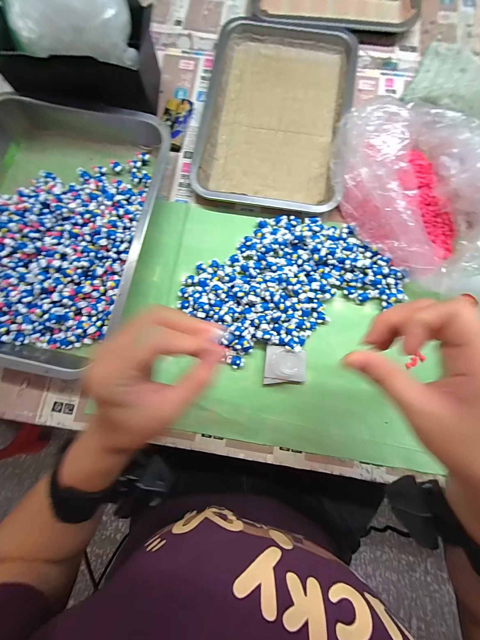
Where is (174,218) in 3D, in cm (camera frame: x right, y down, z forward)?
(-9.1, -14.1, 33.1)

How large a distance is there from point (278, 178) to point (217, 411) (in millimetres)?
333

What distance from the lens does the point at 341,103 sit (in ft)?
1.153

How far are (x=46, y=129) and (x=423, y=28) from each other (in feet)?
2.015

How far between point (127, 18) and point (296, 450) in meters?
0.533

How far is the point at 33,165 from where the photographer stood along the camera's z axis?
1.156ft

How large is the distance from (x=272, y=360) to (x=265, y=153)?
305 mm

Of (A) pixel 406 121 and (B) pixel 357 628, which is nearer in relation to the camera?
(B) pixel 357 628

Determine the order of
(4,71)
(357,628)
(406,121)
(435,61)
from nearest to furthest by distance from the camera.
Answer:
1. (357,628)
2. (406,121)
3. (4,71)
4. (435,61)

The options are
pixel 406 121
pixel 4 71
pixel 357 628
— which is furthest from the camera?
pixel 4 71

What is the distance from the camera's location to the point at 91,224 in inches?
11.84

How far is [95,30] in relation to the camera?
26.2cm

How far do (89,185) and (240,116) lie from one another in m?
0.244

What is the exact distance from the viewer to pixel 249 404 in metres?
0.284

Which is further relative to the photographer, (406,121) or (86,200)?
(86,200)

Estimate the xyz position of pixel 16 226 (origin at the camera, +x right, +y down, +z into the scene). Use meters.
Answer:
(-0.276, -0.114, 0.291)

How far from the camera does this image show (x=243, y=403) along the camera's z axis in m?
0.284

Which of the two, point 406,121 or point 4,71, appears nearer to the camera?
point 406,121

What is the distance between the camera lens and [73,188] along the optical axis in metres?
0.317

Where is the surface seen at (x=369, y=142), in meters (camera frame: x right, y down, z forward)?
(0.141, -0.191, 0.255)

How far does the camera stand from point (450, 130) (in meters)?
0.300

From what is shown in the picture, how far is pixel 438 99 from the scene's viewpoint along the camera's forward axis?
328 mm

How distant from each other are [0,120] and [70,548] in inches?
20.70
